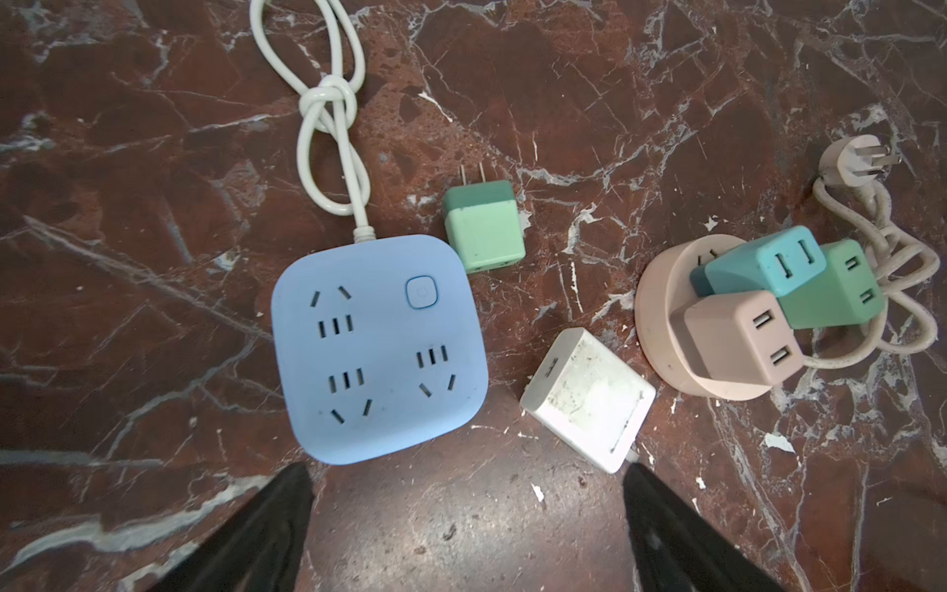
> From the camera's angle, does the white adapter seen at (587, 395) head right if it's pushed away from the white plug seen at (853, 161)?
a) yes
b) no
b
> If this image were rotated a full 360 degrees, on which side of the blue square power strip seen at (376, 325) would the white adapter seen at (587, 395) be, left or right?
a) right
b) left
a
> To help someone find the white plug, should I tell them to look left of the blue square power strip in the image?
a) yes
b) no
b
> Would a student be correct in claiming the camera is closer to the white plug than to the blue square power strip?
a) yes
b) no
b
> If the blue square power strip rested centered on top of the light green adapter seen at (481, 216), would it hide the light green adapter seen at (481, 216) from a camera looking straight down?
a) no
b) yes
b
> Sorting by position in the frame with the lowest in the image listed first, which of the white adapter seen at (587, 395) or the white plug comes first?
a) the white adapter
b) the white plug
a
